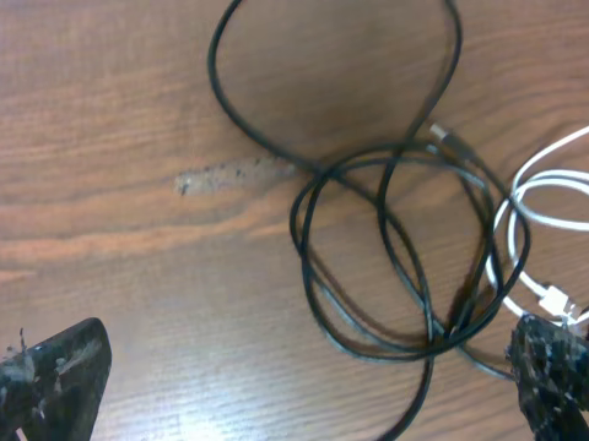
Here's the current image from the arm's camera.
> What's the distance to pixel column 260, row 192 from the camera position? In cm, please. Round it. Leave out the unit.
27
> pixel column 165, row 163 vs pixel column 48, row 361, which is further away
pixel column 165, row 163
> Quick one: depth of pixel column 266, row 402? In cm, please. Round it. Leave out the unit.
25
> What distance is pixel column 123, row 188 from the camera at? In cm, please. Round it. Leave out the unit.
27
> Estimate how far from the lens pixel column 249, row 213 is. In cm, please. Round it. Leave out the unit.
27
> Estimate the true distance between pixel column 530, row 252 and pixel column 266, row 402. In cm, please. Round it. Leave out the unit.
20
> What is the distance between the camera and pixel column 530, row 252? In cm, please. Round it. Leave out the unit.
27
